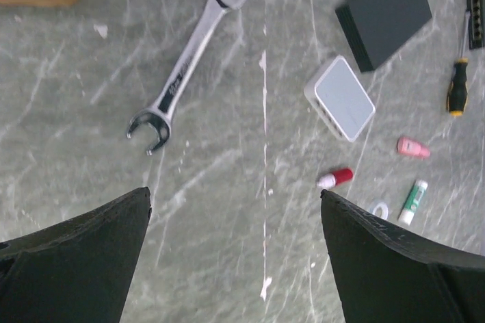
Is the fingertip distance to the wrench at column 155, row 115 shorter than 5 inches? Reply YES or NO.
NO

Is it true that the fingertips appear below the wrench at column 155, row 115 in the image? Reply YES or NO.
YES

